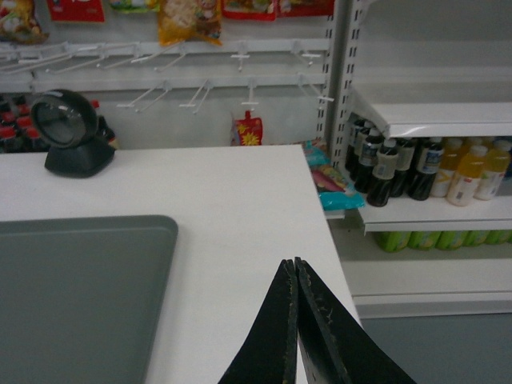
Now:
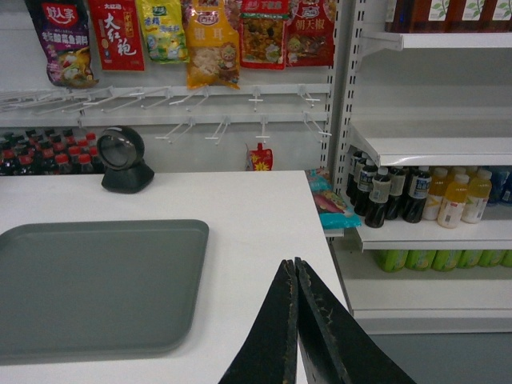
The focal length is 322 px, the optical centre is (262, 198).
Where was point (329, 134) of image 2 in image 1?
[327, 100]
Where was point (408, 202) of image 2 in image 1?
[416, 178]
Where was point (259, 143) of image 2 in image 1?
[247, 111]
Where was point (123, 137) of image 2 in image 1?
[66, 105]
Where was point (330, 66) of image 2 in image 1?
[330, 17]
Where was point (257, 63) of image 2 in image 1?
[242, 13]
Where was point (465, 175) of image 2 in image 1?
[481, 147]
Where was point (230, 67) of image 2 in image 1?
[209, 17]
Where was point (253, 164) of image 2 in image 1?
[240, 135]
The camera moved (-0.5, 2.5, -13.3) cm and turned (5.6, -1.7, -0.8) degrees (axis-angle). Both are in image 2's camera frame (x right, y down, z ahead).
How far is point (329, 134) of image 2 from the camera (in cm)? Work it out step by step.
Same point in image 1: (327, 100)
Lens distortion: small
With the camera's turn undone = (327, 100) rotated by (-5.6, 1.7, 0.8) degrees = (336, 134)
Shift in x = 336 - 329 = 7 px, too small to triangulate
Depth by eye ≈ 116.8 cm
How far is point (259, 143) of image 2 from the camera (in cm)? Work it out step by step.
Same point in image 1: (247, 111)
Lens distortion: small
With the camera's turn undone = (247, 111) rotated by (-5.6, 1.7, 0.8) degrees = (258, 144)
Shift in x = 258 - 259 = -1 px, too small to triangulate
Depth by eye ≈ 114.8 cm
